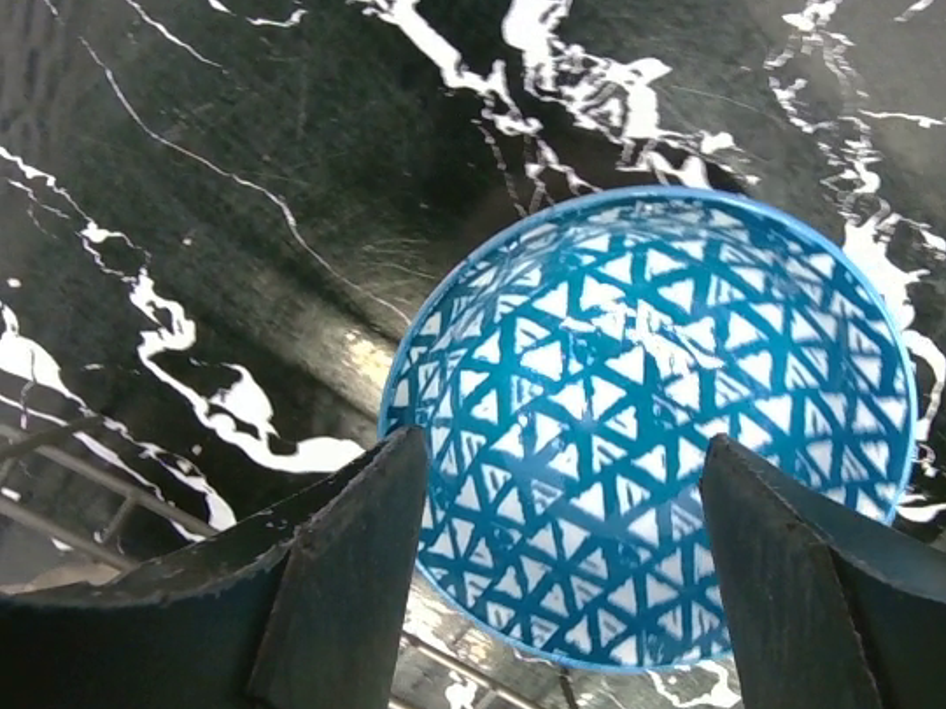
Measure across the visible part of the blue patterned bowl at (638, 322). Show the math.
Actual span ≈ 12.0 cm
Edges: (436, 586), (842, 255)
Span in the image = sqrt((842 - 436)^2 + (586 - 255)^2) = 524 px
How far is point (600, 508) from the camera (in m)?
0.178
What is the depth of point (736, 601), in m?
0.118
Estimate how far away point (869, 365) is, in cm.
16.1
